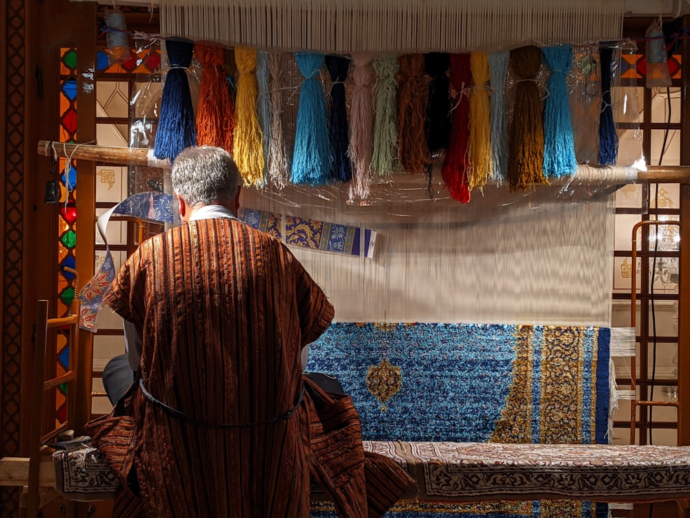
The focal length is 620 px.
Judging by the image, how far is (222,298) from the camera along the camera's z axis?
1636mm

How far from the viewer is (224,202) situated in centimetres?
176

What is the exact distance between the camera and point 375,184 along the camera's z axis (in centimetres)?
264

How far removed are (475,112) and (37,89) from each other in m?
1.89

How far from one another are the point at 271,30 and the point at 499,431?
195cm

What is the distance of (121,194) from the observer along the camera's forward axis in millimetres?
3652

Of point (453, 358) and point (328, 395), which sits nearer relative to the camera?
point (328, 395)

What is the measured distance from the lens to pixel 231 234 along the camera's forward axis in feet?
5.50

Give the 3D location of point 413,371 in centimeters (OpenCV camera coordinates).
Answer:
(30, 49, 271)

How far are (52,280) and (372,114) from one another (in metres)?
1.64

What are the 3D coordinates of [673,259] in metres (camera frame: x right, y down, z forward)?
(2.04, 0.00, 3.83)

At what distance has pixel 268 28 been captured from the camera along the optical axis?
2.49 m

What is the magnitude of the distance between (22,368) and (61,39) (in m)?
1.43

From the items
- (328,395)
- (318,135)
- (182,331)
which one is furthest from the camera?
(318,135)

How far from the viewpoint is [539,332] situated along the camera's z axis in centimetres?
270

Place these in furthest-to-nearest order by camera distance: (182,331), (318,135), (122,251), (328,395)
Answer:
(122,251)
(318,135)
(328,395)
(182,331)

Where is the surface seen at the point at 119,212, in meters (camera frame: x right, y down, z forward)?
(-0.91, -0.19, 2.50)

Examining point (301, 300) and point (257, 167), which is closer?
point (301, 300)

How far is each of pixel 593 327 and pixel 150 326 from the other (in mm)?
1915

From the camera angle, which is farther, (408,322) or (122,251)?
(122,251)

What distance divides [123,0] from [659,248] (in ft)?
10.5

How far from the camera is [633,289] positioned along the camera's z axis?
9.14ft

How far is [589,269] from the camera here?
8.75 ft
